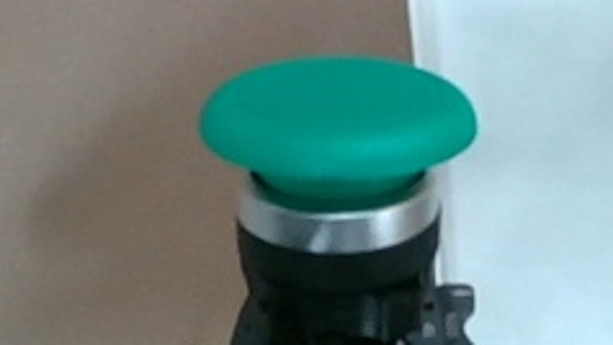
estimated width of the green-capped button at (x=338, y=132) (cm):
3.8
